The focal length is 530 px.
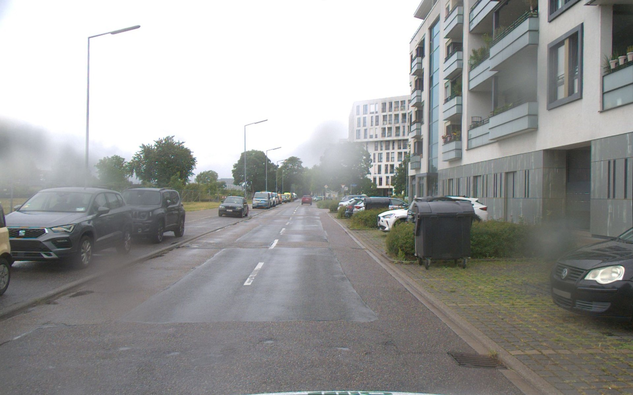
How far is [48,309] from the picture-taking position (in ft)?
25.3

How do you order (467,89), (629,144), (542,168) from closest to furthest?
(629,144), (542,168), (467,89)

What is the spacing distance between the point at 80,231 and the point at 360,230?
16.4 m

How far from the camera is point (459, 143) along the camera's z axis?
34.7 meters

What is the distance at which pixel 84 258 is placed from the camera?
1095 cm

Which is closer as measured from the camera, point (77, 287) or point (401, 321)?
point (401, 321)

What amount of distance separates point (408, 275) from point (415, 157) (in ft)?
129

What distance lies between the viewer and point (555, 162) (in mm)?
22921

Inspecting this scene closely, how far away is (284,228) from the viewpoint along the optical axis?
2680cm

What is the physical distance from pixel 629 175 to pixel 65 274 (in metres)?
16.2

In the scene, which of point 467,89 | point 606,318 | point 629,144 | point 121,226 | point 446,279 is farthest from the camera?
point 467,89

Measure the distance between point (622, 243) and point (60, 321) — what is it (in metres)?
7.56

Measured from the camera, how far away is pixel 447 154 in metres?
36.5

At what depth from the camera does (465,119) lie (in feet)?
112

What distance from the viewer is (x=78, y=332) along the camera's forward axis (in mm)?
6352

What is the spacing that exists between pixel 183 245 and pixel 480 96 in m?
23.2

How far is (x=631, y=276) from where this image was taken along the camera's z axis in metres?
6.03

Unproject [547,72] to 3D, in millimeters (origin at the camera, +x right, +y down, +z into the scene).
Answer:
(9593, -4926, 22599)

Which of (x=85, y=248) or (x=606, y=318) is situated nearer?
(x=606, y=318)

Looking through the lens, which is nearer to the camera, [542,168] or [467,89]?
[542,168]

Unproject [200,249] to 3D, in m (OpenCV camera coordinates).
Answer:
(-3.79, 1.64, 16.65)

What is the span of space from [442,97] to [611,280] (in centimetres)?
3523

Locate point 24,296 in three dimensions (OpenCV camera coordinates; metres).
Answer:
(-4.62, 1.52, 8.30)
